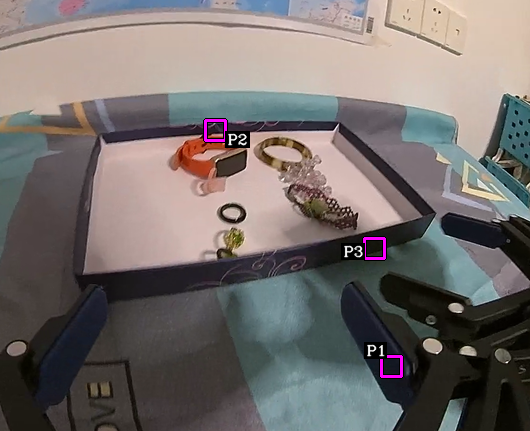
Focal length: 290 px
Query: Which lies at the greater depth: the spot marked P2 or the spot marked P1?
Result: spot marked P2
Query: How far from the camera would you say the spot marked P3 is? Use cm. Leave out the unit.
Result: 23.4
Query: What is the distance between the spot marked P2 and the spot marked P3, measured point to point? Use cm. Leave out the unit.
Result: 20.6
